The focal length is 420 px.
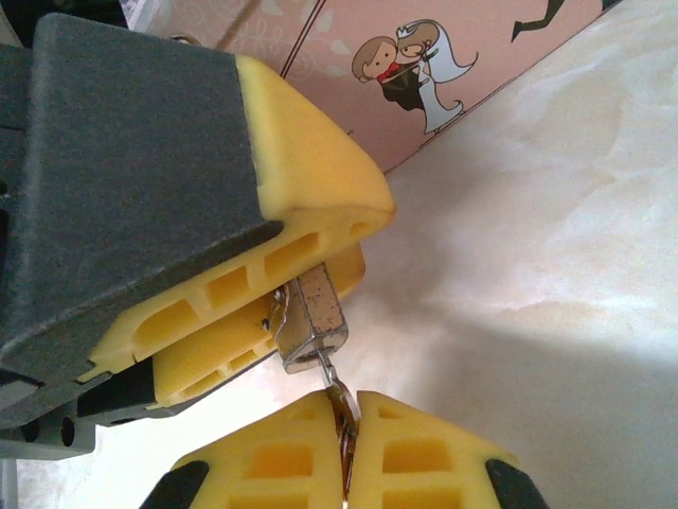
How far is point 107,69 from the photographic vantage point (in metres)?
0.066

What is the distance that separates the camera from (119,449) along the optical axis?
24.2cm

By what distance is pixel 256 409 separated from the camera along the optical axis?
15.9 centimetres

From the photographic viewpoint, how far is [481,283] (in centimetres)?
10.8

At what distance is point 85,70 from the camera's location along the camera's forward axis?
64 mm

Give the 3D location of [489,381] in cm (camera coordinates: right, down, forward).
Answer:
(3.5, 2.9, 9.7)

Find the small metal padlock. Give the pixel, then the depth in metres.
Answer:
[314,315], 0.083 metres

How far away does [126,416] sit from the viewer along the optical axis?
0.097 meters

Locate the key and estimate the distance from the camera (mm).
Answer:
[339,392], 87 mm

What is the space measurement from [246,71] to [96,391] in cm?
7.6

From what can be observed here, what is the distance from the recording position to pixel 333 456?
6.5 cm

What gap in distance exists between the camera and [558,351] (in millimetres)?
89

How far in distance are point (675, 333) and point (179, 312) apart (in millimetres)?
89

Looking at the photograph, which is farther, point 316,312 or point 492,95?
point 492,95

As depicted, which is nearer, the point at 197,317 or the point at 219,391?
the point at 197,317

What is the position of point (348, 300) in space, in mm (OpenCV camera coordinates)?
(3, 14, 144)

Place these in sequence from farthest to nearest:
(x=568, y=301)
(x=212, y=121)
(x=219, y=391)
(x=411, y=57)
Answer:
(x=219, y=391) → (x=411, y=57) → (x=568, y=301) → (x=212, y=121)

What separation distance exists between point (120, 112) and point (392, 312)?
90 millimetres
